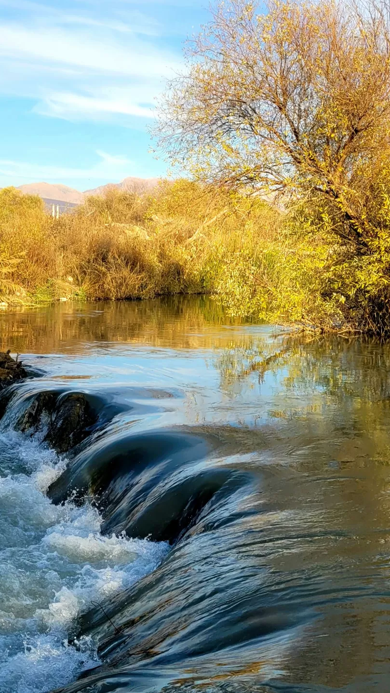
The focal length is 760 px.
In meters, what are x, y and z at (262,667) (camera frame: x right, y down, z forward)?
(0.33, 1.60, 3.71)

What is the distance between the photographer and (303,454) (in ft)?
27.2

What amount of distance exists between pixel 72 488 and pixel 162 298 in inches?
1325

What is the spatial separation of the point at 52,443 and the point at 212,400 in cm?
259

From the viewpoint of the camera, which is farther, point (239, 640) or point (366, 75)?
point (366, 75)

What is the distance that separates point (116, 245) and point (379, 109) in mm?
24180

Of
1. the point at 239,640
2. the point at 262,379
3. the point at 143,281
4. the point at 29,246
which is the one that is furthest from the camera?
the point at 143,281

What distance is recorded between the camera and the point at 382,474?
24.3 feet

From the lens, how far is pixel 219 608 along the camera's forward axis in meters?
4.67

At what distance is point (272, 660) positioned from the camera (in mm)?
3782

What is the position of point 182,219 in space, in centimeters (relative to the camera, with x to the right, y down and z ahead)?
(-33, -341, 2041)

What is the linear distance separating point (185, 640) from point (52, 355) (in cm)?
1418

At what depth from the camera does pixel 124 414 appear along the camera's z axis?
10887mm

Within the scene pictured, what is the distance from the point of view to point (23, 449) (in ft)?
36.6

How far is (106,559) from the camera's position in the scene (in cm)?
673

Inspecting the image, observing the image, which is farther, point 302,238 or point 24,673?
point 302,238

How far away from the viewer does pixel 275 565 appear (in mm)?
5130

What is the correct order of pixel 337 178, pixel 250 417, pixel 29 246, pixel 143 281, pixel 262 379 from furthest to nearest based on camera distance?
1. pixel 143 281
2. pixel 29 246
3. pixel 337 178
4. pixel 262 379
5. pixel 250 417

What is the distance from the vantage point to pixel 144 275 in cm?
4127

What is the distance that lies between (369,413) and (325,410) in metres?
0.64

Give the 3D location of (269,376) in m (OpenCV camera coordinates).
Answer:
(1.44, 0.57, 14.58)

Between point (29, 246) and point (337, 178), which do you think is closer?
point (337, 178)

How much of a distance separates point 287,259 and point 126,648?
13.5m
